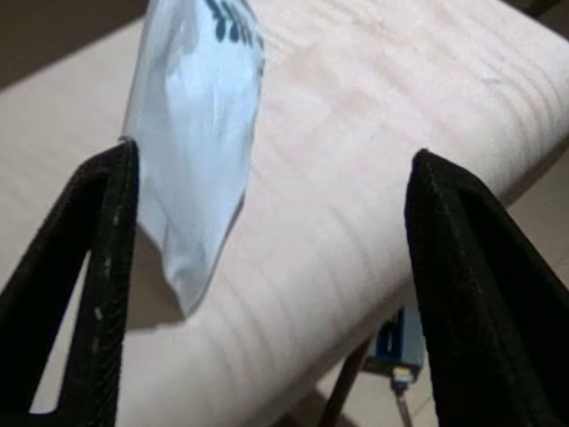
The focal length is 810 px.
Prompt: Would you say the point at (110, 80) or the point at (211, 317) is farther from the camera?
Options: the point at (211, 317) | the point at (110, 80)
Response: the point at (110, 80)

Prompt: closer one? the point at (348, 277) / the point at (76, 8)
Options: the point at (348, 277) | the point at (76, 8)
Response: the point at (348, 277)

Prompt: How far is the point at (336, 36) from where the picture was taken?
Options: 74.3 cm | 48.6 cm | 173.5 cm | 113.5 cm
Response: 48.6 cm

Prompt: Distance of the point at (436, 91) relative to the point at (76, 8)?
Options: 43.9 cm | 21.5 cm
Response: 21.5 cm

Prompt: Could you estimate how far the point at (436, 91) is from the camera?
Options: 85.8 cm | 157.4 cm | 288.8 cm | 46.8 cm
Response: 46.8 cm

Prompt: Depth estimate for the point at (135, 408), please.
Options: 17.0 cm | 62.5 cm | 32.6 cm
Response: 32.6 cm

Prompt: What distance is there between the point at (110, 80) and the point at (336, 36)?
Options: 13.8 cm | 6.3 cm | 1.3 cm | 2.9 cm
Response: 13.8 cm

